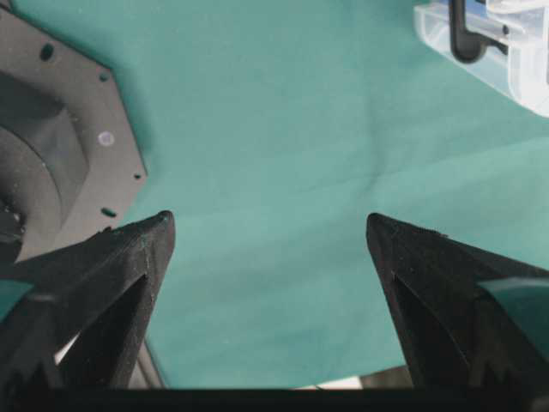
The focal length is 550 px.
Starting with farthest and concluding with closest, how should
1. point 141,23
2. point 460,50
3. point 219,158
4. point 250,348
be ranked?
point 250,348, point 219,158, point 141,23, point 460,50

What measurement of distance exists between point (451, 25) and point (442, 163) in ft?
0.551

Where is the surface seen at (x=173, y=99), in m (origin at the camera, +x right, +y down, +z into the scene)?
(-0.070, -0.077, 0.414)

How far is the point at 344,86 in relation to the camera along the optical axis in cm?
42.7

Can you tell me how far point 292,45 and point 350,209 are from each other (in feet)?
0.502

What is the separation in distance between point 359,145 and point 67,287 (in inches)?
14.73

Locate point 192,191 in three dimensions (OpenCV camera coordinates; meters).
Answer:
(-0.060, -0.009, 0.452)

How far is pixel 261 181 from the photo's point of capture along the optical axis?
45.6cm

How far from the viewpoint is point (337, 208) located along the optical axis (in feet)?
1.567

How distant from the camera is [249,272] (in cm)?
49.8

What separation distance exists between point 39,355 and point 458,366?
8.8 centimetres

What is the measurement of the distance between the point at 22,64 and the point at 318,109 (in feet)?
0.723

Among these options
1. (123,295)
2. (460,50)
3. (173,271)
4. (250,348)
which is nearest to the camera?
(123,295)

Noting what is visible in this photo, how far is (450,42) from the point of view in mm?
330

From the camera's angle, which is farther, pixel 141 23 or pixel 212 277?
pixel 212 277

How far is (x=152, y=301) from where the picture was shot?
14.9 cm

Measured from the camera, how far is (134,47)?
0.392m

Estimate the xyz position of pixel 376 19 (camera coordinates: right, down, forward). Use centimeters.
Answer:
(8.2, -13.6, 40.6)

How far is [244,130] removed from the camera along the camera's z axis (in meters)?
0.433

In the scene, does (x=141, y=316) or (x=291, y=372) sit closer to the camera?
(x=141, y=316)

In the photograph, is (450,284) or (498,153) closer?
(450,284)

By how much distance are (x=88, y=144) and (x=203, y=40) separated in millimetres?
119

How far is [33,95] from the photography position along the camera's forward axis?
1.299ft
